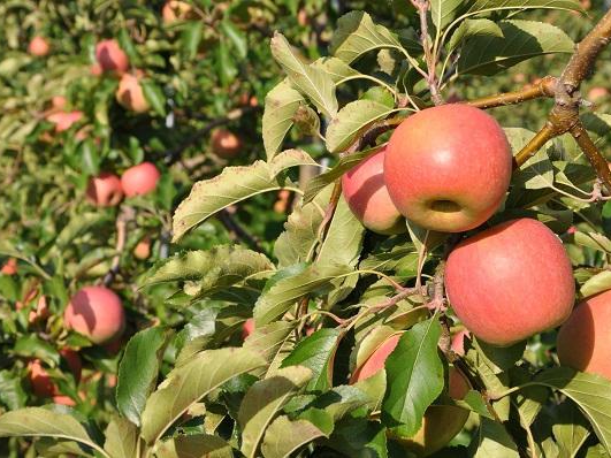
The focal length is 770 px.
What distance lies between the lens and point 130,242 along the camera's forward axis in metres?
2.45

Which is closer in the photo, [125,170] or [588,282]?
[588,282]

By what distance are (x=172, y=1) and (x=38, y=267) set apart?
52.6 inches

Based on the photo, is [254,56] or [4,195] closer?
[254,56]

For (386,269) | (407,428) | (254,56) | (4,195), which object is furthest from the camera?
(4,195)

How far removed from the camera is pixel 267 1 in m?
2.83

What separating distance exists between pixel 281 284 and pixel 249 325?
25.2 inches

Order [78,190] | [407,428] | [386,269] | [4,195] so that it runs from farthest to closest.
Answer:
[4,195] → [78,190] → [386,269] → [407,428]

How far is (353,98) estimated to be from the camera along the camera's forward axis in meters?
2.46

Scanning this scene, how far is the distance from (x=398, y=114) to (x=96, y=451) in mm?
591

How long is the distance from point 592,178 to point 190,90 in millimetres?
2472

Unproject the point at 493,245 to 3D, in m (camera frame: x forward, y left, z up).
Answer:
(0.88, -0.21, -0.02)

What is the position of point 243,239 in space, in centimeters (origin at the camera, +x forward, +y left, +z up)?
(280, 23, -4)

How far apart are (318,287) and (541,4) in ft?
1.63

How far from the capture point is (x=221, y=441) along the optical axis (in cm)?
80

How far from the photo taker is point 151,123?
2893 mm

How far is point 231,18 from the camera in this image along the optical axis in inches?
114

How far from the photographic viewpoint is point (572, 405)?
110 centimetres

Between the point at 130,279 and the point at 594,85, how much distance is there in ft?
11.6

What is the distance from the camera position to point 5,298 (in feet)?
6.94

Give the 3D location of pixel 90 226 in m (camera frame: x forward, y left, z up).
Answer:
(2.09, 0.58, 0.01)

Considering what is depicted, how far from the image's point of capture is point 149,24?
9.58ft

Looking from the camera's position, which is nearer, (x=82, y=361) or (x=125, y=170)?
(x=82, y=361)
